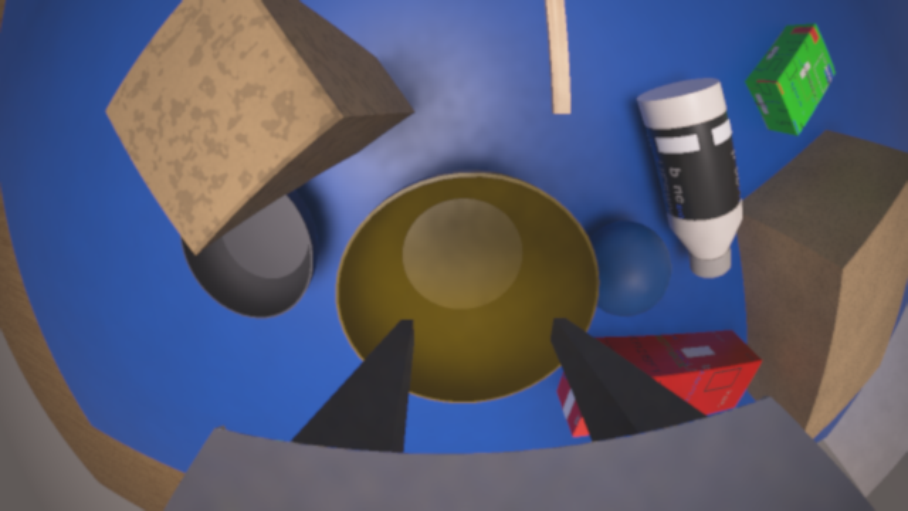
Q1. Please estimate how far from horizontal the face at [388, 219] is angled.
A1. Approximately 63°.

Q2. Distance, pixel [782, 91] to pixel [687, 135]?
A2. Approximately 10.4 cm.

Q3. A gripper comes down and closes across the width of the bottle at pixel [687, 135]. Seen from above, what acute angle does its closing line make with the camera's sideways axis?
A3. Approximately 21°.

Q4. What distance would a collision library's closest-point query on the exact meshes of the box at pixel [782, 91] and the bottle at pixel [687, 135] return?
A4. Approximately 5.8 cm.

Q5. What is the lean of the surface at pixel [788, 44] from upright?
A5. Approximately 0°.

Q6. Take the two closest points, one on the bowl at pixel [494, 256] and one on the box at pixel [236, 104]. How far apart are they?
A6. Approximately 2.3 cm.

